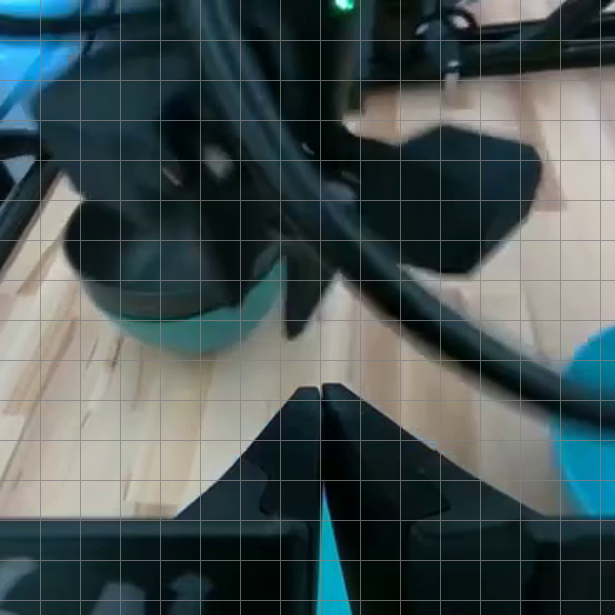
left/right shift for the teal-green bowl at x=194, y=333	5.6 cm left
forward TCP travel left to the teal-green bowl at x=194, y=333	23.0 cm
